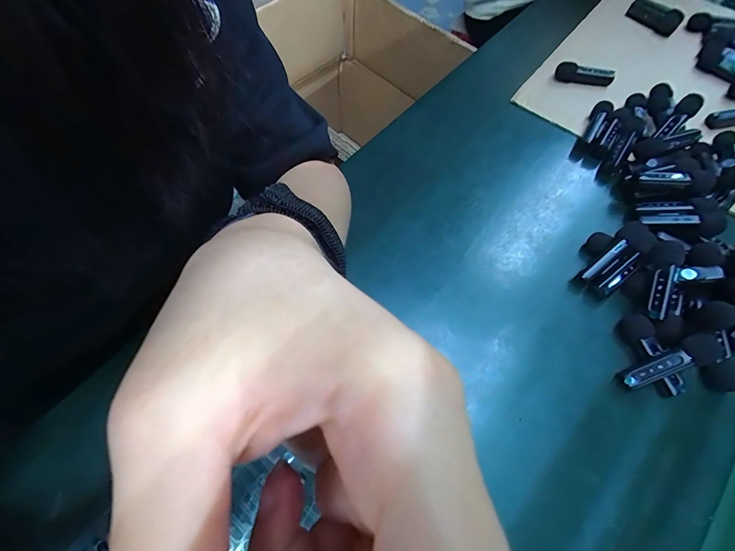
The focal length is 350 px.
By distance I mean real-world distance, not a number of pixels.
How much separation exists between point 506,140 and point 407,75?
41.4 centimetres

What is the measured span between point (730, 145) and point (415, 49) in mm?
521

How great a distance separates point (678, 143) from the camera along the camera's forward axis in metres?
0.35

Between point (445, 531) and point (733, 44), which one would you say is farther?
point (733, 44)

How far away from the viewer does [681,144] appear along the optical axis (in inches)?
13.68

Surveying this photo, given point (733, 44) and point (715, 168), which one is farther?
point (733, 44)

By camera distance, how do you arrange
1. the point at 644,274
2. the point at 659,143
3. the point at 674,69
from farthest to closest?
the point at 674,69
the point at 659,143
the point at 644,274

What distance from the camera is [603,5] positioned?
0.55 metres

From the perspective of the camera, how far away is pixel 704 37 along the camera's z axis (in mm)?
473

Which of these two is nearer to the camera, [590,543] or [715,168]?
[590,543]

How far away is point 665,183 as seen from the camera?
331 millimetres

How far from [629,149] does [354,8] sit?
0.61 meters

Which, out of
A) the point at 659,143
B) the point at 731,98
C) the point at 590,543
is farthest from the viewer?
the point at 731,98

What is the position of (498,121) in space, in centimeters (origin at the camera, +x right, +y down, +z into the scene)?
(15.8, -18.7, 42.7)

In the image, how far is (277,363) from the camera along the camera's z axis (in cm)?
6.0

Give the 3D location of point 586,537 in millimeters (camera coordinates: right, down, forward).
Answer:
(148, 178, 239)

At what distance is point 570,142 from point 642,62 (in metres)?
0.29

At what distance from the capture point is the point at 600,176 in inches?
14.83

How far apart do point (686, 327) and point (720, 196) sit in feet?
0.50

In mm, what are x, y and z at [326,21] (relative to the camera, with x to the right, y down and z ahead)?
(-91, -554, 770)

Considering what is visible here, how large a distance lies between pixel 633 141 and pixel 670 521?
0.33 meters

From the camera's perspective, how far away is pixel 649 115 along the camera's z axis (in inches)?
15.16

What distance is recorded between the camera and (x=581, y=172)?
38.2 centimetres
